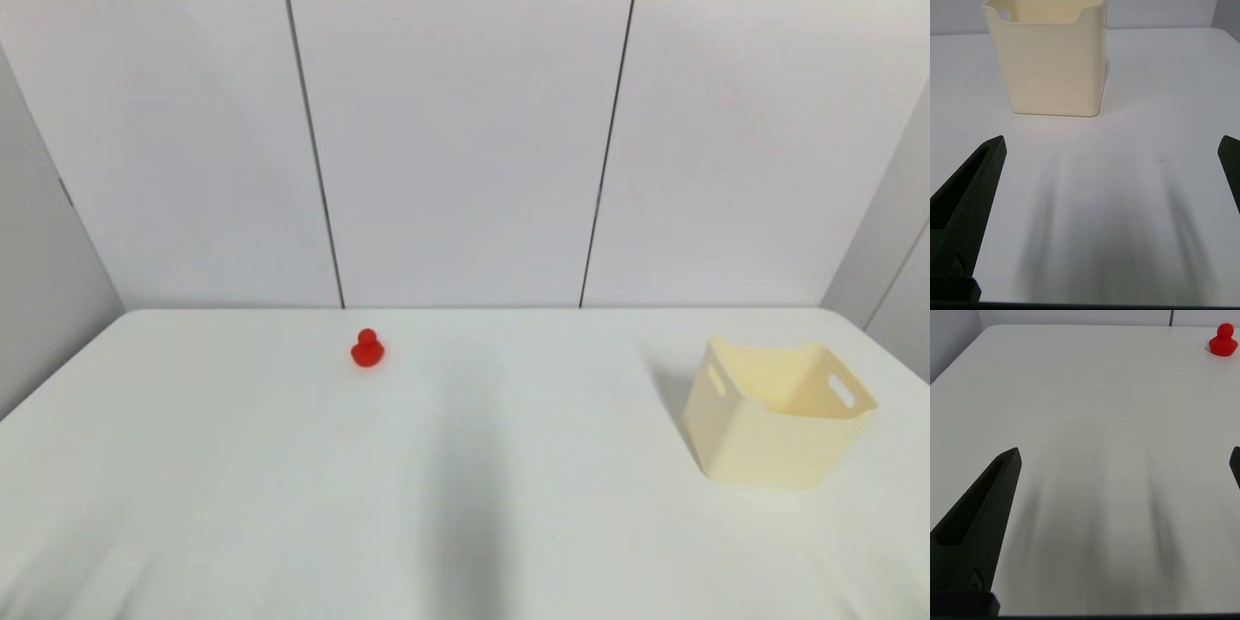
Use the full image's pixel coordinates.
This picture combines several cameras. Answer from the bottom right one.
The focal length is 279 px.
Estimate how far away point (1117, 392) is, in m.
0.376
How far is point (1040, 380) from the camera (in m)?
0.401
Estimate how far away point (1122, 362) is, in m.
0.446
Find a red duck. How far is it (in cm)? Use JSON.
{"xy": [1222, 341], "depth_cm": 45.4}
